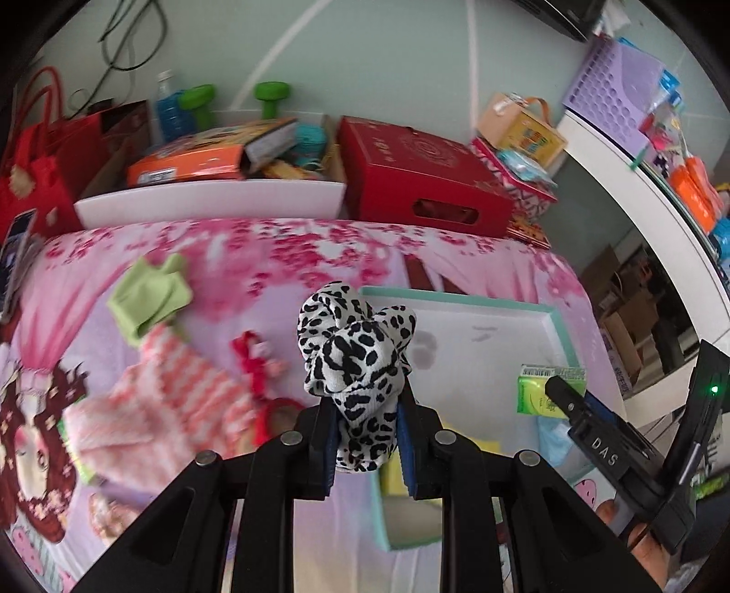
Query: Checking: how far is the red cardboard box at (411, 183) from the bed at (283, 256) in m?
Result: 0.246 metres
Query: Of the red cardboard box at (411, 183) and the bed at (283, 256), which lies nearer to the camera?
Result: the bed
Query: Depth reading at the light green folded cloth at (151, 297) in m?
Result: 0.201 metres
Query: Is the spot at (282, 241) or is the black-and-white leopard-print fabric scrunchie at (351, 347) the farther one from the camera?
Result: the spot at (282, 241)
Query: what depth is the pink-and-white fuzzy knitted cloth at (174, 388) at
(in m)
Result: 0.180 metres
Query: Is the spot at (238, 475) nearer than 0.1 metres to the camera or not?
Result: yes
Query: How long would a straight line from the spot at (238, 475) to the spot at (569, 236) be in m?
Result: 1.452 metres
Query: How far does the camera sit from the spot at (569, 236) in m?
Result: 1.027 metres
